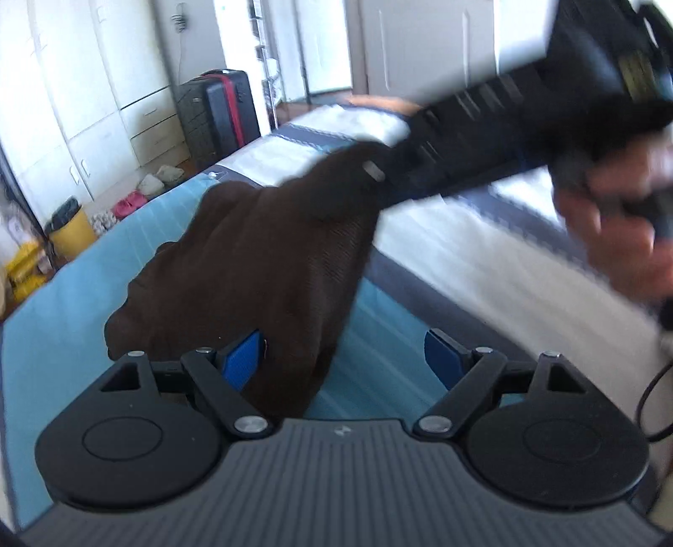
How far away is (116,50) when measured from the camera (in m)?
1.05

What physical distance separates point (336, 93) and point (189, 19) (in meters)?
1.69

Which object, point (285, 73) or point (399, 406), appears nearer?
point (399, 406)

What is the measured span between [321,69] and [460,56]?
1.66 m

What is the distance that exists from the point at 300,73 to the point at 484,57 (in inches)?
72.00

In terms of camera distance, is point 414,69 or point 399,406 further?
point 414,69

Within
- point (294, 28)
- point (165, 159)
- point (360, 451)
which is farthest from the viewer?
point (294, 28)

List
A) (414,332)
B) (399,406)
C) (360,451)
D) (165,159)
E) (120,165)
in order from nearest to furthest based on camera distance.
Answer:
(360,451) < (399,406) < (414,332) < (120,165) < (165,159)

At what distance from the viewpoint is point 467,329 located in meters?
0.24

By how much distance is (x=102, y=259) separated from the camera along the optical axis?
1.285 feet

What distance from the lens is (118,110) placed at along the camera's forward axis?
4.100ft

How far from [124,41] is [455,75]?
1.82 meters

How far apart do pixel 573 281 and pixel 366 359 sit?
22.0cm

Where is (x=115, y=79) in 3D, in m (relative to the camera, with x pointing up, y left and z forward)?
(1.003, 1.220, 1.141)

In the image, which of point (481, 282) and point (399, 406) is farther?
point (481, 282)

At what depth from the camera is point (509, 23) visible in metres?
1.00

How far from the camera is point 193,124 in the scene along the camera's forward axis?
1.12 m

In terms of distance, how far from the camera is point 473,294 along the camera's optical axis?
0.863 feet

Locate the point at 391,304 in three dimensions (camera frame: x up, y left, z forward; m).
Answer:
(-0.034, -0.044, 0.265)

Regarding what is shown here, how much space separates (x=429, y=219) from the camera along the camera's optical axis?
0.35 metres

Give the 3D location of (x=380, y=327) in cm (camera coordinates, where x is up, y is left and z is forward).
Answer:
(-5.0, -3.2, 24.9)

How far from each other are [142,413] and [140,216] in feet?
1.68

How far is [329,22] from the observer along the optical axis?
7.210 feet
